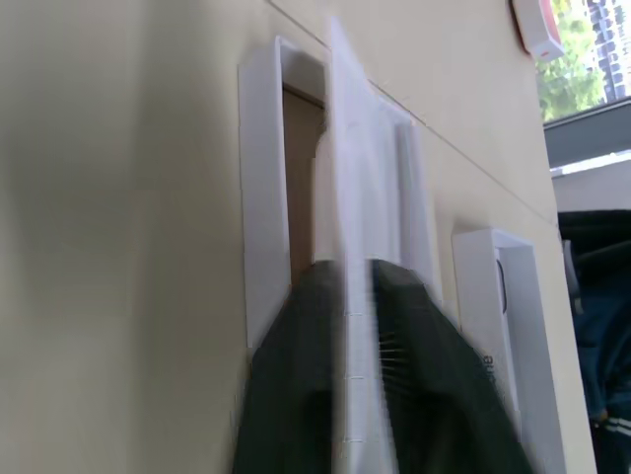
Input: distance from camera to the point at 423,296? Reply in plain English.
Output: Looking through the camera, the point at 423,296 is about 2.8 inches away.
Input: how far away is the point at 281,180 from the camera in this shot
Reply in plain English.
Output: The estimated depth of the point at 281,180 from the camera is 4.4 inches.
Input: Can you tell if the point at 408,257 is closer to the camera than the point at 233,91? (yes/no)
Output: No.
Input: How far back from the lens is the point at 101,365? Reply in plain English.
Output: Seen from the camera, the point at 101,365 lies at a depth of 3.2 inches.
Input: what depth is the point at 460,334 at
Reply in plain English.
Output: The scene depth at the point at 460,334 is 2.7 inches.
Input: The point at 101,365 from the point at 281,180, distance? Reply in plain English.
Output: The distance from the point at 101,365 to the point at 281,180 is 2.6 inches.
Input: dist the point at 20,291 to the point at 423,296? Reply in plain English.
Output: The distance of the point at 20,291 from the point at 423,296 is about 3.0 inches.
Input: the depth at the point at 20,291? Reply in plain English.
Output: The scene depth at the point at 20,291 is 2.8 inches.
